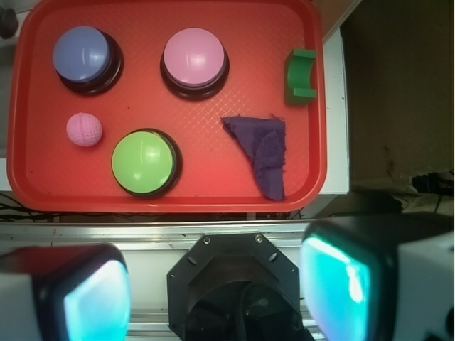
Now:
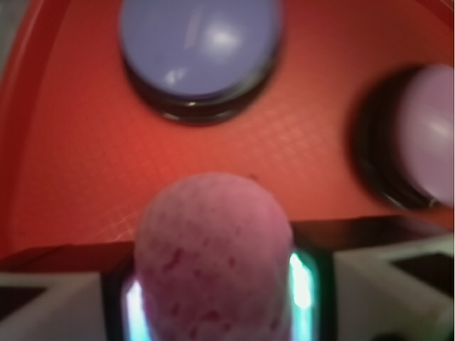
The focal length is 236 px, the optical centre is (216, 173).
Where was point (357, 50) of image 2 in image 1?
[166, 39]
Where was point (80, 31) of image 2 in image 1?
[35, 74]
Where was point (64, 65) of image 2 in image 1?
[31, 92]
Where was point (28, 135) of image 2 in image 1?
[22, 130]
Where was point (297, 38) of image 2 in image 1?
[135, 44]
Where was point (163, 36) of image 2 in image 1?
[69, 63]
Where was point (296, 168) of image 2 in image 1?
[152, 102]
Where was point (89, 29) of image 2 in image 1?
[39, 72]
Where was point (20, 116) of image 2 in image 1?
[16, 121]
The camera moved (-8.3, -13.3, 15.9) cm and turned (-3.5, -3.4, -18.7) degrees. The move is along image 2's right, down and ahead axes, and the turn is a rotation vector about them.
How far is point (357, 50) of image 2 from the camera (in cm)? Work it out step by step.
Same point in image 1: (166, 39)
Lens distortion: too large to triangulate
Estimated depth ≈ 15.5 cm
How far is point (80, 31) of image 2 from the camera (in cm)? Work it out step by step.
Same point in image 1: (35, 74)
Lens distortion: too large to triangulate
Estimated depth ≈ 15.7 cm
